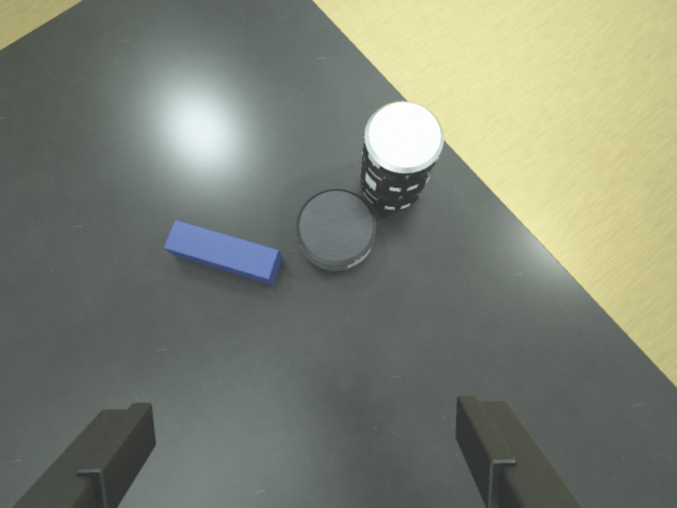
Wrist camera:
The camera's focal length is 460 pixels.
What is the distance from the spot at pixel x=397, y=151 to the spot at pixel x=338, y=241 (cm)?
11.2 cm

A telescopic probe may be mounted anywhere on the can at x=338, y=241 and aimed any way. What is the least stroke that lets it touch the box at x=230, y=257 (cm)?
2.3 cm

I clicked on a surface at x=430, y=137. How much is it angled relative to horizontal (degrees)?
0°

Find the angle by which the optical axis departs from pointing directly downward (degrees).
14°

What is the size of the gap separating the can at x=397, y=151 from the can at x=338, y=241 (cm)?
1.1 cm

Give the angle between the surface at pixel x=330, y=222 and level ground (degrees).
0°

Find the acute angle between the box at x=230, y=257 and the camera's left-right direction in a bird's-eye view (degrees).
17°

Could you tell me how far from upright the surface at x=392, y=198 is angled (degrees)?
0°

